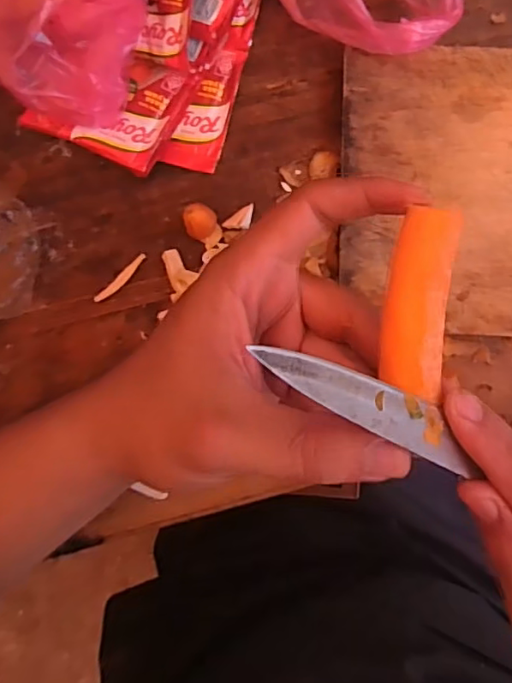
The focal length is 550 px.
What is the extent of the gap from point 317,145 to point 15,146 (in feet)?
0.587

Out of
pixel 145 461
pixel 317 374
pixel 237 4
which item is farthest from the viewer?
pixel 237 4

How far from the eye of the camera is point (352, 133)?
11.35 inches

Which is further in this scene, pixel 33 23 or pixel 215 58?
pixel 215 58

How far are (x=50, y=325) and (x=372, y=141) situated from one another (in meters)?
0.201

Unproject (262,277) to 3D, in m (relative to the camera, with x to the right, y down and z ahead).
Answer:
(0.003, -0.027, 0.214)

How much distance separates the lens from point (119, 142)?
299mm

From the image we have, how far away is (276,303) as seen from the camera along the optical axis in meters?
0.223

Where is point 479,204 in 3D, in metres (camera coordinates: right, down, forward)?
(0.122, -0.075, 0.281)

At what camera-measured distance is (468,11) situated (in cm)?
29.0

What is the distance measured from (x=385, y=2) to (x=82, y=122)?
198 millimetres

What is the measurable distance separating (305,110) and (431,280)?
0.167 metres

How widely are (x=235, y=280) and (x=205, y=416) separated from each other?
4.9 cm

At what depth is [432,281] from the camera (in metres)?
0.188

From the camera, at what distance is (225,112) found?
30.8cm

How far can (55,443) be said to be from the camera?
0.239 m

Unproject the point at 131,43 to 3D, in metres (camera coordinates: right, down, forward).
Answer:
(-0.067, -0.159, 0.275)

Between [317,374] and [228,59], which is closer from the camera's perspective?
[317,374]

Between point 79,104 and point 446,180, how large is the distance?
20.3 centimetres

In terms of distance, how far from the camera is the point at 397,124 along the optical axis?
0.934 ft

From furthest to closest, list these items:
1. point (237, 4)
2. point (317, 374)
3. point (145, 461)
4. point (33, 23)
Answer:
1. point (237, 4)
2. point (33, 23)
3. point (145, 461)
4. point (317, 374)

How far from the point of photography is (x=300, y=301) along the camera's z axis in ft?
0.749

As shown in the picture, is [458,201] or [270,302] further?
[458,201]
